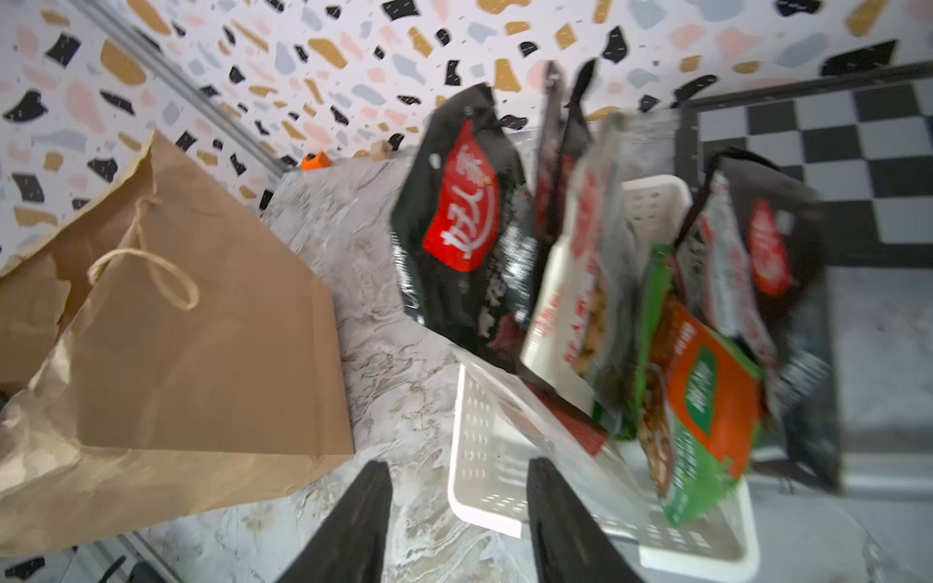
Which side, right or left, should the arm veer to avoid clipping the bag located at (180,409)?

right

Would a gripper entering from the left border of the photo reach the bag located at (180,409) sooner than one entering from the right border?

yes

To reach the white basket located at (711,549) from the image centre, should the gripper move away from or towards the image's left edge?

away from

